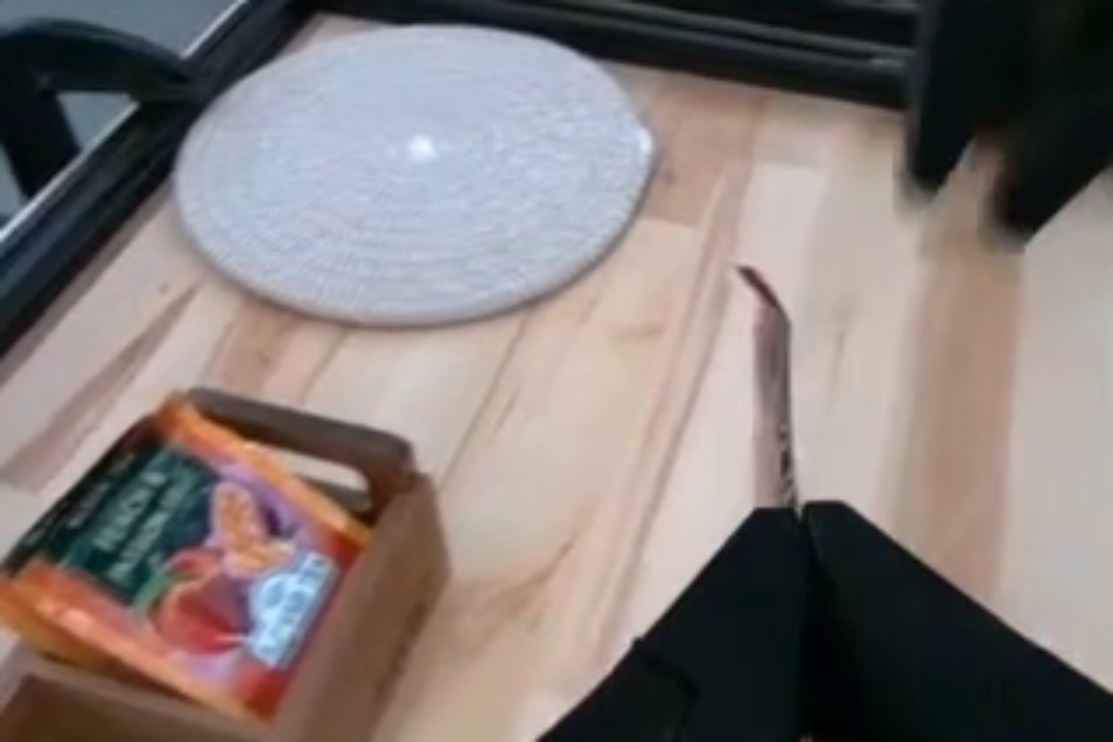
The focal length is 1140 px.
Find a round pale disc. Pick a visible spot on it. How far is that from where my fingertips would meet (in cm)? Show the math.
Where the fingertips would meet: pixel (808, 563), depth ≈ 11.0 cm
Round pale disc: pixel (418, 166), depth ≈ 47.9 cm
Forward = object depth − fingertip depth = 47.9 − 11.0 = 36.9 cm
Right of the fingertips ≈ -13.0 cm
Down from the fingertips ≈ -10.3 cm
Distance = √(forward² + right² + down²) = √(36.9² + (-13.0)² + (-10.3)²) = 40.5 cm
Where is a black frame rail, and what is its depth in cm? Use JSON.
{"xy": [631, 8], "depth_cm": 55.6}
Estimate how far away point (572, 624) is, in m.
0.35
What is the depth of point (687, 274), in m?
0.45
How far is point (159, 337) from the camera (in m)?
0.42
